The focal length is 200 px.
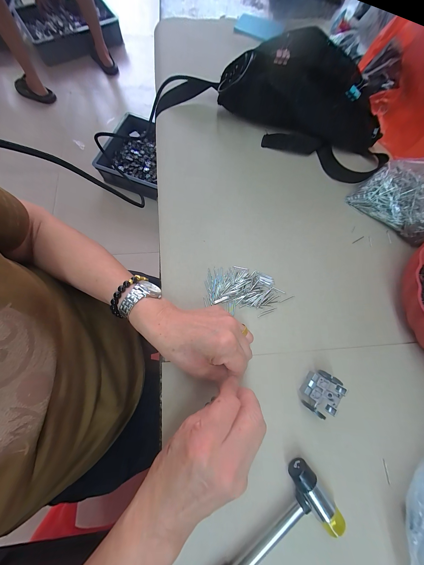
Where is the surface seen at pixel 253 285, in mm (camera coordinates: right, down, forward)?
(58, 4, 278)

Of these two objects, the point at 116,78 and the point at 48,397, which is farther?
the point at 116,78

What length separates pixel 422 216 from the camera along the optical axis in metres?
0.296

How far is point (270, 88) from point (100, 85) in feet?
5.494

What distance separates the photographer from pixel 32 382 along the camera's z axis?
17.1cm

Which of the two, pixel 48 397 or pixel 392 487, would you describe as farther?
pixel 392 487

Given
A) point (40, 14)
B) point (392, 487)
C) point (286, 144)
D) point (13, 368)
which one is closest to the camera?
point (13, 368)

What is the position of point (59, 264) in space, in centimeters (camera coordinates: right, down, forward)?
(-19.3, -2.3, 24.8)

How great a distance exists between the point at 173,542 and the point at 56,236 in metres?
0.325

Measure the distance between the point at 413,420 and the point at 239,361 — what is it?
248 mm

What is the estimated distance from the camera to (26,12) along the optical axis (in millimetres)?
1163

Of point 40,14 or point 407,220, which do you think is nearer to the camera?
point 407,220

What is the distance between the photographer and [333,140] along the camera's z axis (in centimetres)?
34.7

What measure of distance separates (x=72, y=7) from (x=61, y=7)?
8.9 centimetres

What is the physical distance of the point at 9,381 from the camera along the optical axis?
0.159 metres

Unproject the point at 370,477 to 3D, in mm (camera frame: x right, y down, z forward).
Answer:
(186, 230, 231)

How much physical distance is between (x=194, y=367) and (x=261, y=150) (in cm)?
37.6

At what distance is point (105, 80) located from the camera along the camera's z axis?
4.245 feet

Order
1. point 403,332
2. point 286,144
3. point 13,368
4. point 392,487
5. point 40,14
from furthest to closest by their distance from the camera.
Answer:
point 40,14 > point 286,144 > point 403,332 > point 392,487 > point 13,368

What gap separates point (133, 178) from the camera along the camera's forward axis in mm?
1022

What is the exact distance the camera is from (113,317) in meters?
0.296

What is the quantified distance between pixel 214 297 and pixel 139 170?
3.539 ft

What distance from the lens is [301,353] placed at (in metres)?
0.261
